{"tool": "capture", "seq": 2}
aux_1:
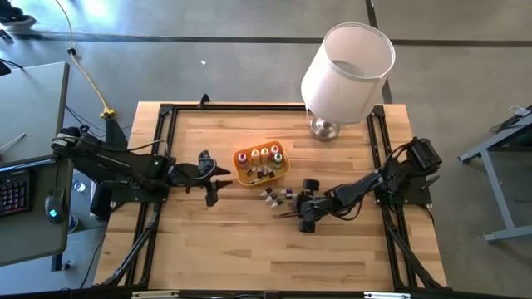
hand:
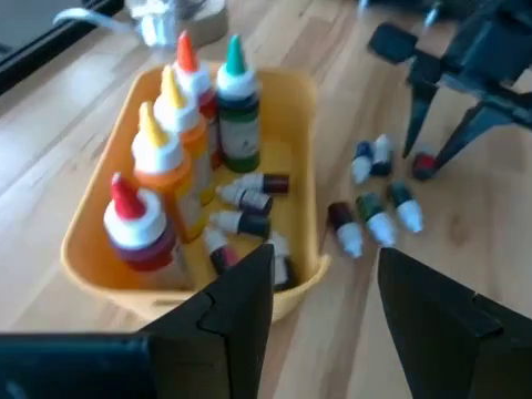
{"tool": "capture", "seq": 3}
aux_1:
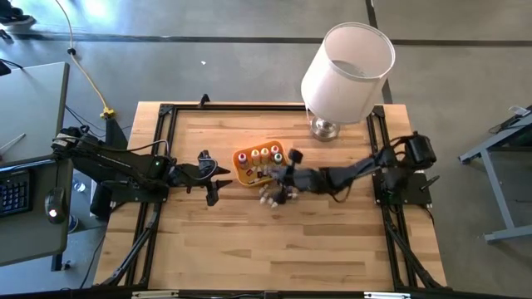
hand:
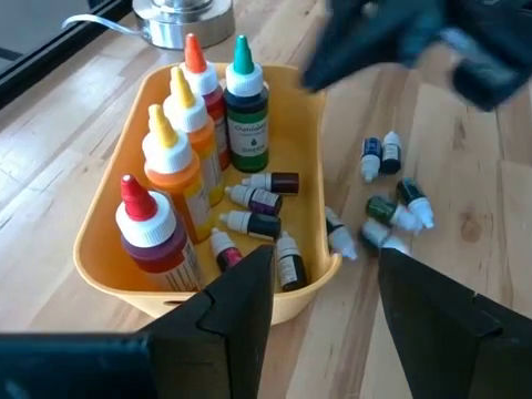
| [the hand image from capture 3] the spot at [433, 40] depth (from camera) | 19.9 cm |
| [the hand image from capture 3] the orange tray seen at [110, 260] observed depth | 21.0 cm |
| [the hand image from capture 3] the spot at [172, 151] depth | 21.9 cm |
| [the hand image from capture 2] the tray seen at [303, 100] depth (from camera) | 30.8 cm |
